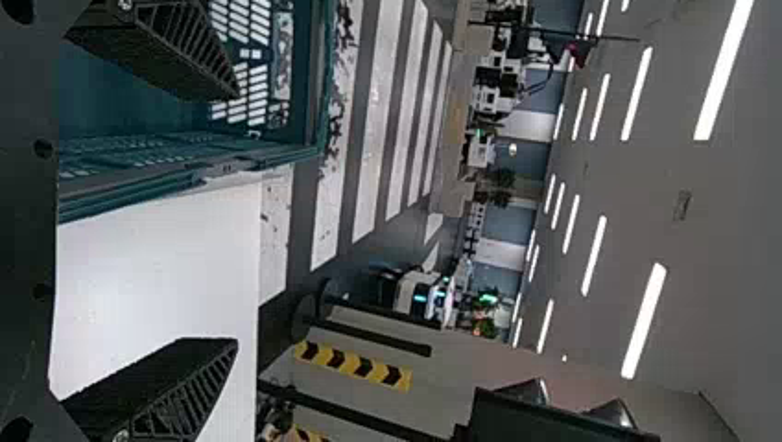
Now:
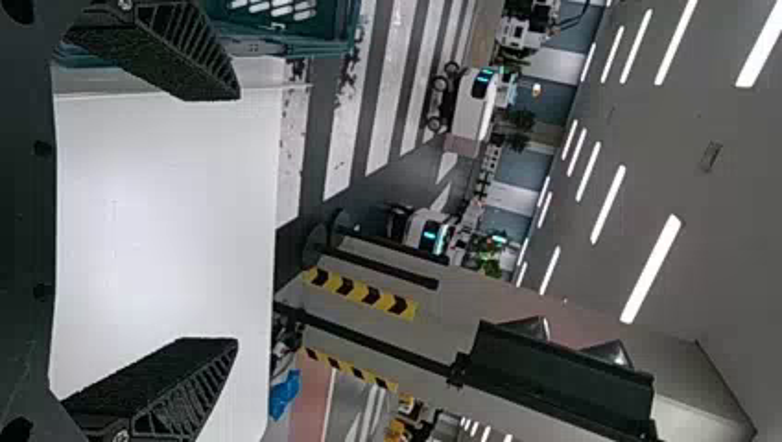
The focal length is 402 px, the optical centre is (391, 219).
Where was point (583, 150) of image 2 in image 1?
[564, 203]
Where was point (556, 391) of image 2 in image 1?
out of view
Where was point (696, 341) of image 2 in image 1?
[699, 393]
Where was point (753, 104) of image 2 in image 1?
[713, 156]
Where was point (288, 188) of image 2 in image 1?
[273, 263]
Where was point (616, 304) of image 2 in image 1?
[616, 358]
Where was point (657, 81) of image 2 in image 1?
[623, 137]
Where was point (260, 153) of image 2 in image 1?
[241, 243]
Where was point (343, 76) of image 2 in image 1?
[326, 150]
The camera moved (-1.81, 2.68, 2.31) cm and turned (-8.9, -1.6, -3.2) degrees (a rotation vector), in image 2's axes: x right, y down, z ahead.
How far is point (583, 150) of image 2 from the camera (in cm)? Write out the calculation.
Same point in image 1: (564, 203)
Lens distortion: small
Without the rotation = (564, 203) rotated by (8.9, 1.6, 3.2) degrees = (583, 149)
Parallax in y = 149 - 150 = -1 px, too small to triangulate
Depth by eye ~ 917.0 cm
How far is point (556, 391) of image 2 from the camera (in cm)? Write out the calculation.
Same point in image 1: out of view, so can't triangulate
Depth by eye ~ 164.4 cm
